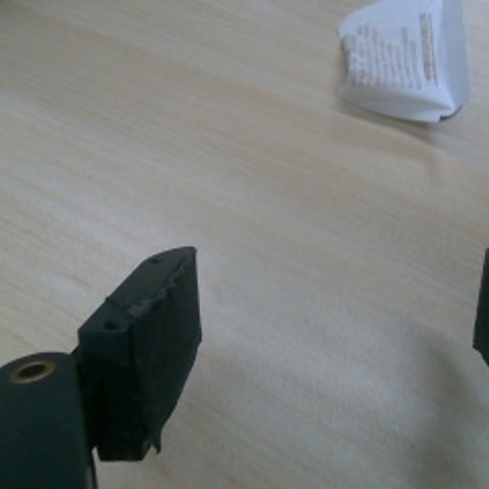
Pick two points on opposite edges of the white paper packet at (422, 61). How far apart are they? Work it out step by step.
Actual size ≈ 4.4 cm
Edge pixels: (347, 61), (465, 61)
Apparent size = 465 − 347 = 118 px
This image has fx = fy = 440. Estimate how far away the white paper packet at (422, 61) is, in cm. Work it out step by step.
Depth = focal length × actual size ÷ apparent size = 440 × 4.4 ÷ 118 = 16.4 cm
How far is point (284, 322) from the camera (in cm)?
12.4
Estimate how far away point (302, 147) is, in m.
0.158
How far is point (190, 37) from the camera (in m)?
0.188
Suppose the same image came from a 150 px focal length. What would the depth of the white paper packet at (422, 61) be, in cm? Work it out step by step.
Depth = focal length × actual size ÷ apparent size = 150 × 4.4 ÷ 118 = 5.6 cm
